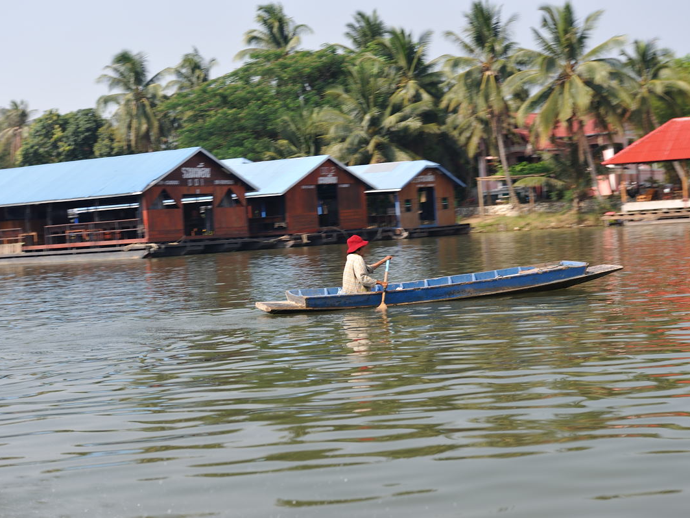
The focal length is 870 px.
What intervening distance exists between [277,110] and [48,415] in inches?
2076

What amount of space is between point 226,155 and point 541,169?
69.6 feet

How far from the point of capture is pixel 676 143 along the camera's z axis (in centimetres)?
4186

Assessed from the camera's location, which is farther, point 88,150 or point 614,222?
point 88,150

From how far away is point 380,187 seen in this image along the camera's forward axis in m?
48.5

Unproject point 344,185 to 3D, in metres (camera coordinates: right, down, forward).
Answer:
(-0.05, -4.00, 47.72)

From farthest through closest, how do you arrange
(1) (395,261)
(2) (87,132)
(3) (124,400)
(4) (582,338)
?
(2) (87,132) → (1) (395,261) → (4) (582,338) → (3) (124,400)

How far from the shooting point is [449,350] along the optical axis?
998cm

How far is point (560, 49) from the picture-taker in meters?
45.5

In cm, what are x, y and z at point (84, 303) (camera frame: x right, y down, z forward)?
(-567, 97, 1901)

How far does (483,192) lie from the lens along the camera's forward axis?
2328 inches

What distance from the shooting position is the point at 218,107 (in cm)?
6115

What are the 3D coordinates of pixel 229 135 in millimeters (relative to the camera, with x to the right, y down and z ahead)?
(-8029, -8573, 60763)

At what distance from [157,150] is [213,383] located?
61.3 meters

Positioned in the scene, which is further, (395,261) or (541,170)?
(541,170)

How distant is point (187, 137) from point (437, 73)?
17.8m

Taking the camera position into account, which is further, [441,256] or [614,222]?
[614,222]

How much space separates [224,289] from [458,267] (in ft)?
21.3

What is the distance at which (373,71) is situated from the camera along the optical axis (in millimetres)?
54888

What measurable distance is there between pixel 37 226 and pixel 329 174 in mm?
15297

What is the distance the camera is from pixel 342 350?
10.7m

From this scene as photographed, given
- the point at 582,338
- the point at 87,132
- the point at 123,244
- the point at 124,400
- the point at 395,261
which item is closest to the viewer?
the point at 124,400

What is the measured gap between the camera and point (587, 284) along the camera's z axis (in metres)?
16.3
